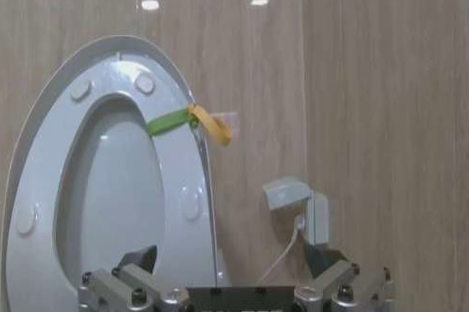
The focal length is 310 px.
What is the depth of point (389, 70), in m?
0.492
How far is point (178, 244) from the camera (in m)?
0.542
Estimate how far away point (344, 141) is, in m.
0.669
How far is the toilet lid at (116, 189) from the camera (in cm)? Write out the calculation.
Actual size: about 38.4 cm
Opposite edges: (5, 198), (210, 183)
Size in the image = sqrt((210 - 5)^2 + (198 - 183)^2) = 206 px
Depth = focal length * actual size / size in the image = 310 * 38.4 / 206 = 57.8 cm
